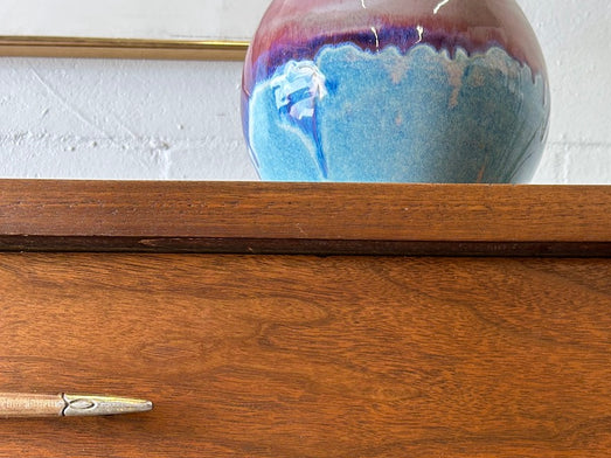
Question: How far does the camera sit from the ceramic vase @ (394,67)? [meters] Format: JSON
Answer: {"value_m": 0.942}

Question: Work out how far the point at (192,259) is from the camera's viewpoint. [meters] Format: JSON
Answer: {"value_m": 0.862}

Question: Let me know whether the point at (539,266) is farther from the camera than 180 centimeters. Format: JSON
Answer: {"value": false}

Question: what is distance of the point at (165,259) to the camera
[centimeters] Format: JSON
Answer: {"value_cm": 86.1}

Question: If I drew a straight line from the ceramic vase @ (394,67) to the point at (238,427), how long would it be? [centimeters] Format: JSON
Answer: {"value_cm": 24.2}

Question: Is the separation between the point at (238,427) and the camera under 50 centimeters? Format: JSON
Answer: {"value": false}

